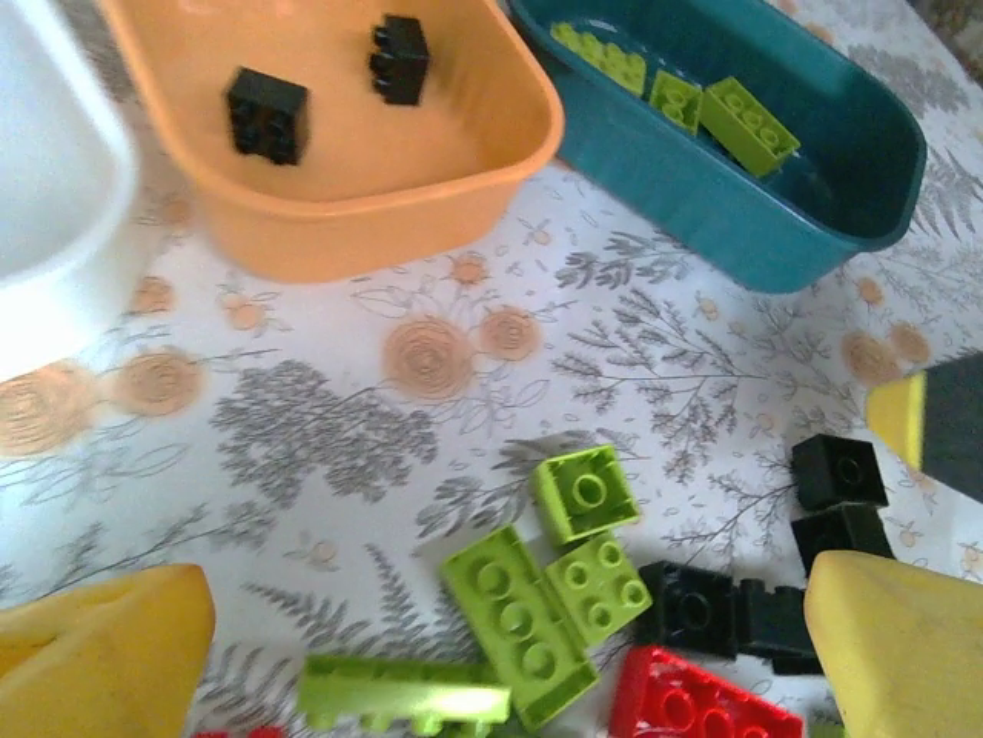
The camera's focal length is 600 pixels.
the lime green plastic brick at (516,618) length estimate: 0.063 metres
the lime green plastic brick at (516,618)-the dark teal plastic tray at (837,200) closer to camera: The lime green plastic brick
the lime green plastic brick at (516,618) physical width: 0.032 metres
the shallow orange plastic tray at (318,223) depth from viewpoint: 0.213 metres
